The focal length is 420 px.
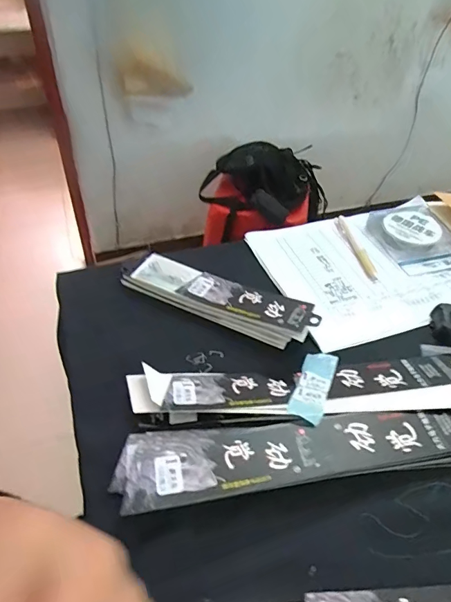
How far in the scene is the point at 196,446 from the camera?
0.347 meters

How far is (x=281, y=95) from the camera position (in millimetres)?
1206

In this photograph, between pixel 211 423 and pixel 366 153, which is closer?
pixel 211 423

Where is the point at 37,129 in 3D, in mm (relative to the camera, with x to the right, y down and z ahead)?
(-802, -732, 1809)

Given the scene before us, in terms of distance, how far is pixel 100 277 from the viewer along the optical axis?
505mm

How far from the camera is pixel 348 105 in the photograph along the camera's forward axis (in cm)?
132.7

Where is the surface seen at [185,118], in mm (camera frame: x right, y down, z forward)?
(-105, -480, 1119)

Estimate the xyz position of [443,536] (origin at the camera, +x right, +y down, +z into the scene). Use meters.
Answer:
(0.164, 0.177, 0.320)

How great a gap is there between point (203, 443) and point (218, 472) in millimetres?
28

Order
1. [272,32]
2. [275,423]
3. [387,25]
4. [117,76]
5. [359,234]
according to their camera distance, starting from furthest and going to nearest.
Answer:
1. [387,25]
2. [272,32]
3. [117,76]
4. [359,234]
5. [275,423]

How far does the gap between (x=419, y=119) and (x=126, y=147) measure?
0.979m

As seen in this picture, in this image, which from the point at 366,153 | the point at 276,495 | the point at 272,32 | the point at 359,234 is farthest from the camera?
the point at 366,153

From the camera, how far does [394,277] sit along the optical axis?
53.0 cm

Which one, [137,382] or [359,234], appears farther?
[359,234]

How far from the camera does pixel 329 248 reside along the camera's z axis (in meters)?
0.556

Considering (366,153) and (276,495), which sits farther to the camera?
(366,153)

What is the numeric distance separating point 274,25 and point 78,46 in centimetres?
58.9

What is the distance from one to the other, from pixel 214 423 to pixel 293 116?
3.787ft

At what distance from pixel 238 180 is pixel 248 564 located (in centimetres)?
92.7

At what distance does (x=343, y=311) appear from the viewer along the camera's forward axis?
0.490 meters

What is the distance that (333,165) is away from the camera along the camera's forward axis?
1469mm

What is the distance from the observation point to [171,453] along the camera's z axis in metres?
0.340

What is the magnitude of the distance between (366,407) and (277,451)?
9.5 cm
